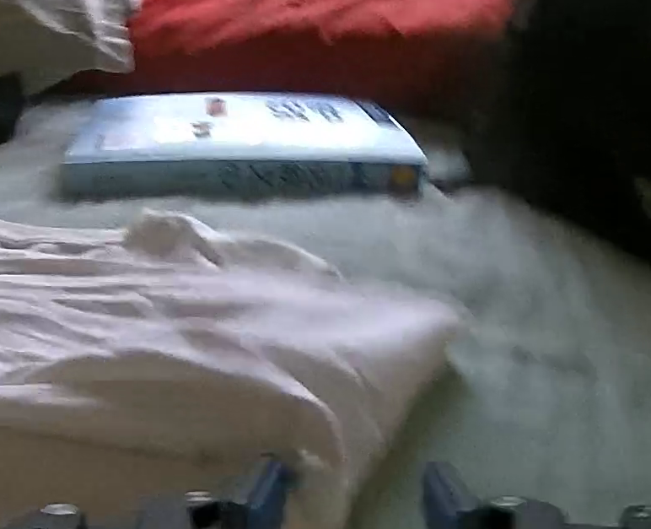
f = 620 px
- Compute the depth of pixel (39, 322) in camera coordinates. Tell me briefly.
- Along the camera's viewing axis, pixel (39, 322) is 24.4 cm out.
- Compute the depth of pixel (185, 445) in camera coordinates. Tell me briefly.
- Along the camera's viewing axis, pixel (185, 445) is 18.6 cm out.
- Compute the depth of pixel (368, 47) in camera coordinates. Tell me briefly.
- Along the camera's viewing axis, pixel (368, 47) is 63.5 cm out.
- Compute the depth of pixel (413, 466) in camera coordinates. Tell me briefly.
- Along the camera's viewing axis, pixel (413, 466) is 20.6 cm out.
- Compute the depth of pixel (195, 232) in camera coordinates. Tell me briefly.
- Along the camera's viewing axis, pixel (195, 232) is 31.7 cm out.
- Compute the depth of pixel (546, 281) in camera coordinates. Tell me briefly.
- Along the camera's viewing axis, pixel (546, 281) is 35.4 cm out.
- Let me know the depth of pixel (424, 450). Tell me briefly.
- The camera is separated from pixel (424, 450) by 21.5 cm.
